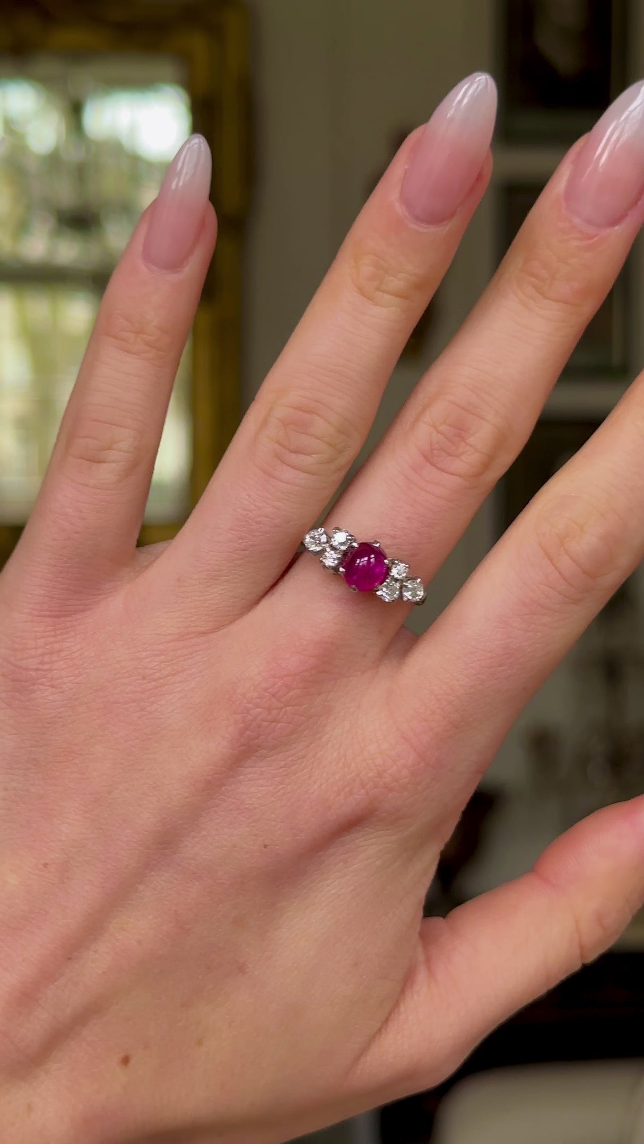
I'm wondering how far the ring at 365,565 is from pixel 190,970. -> 6.4 cm
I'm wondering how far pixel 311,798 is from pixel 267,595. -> 3.0 cm
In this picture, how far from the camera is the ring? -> 21.3 cm
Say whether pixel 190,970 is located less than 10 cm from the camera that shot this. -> No
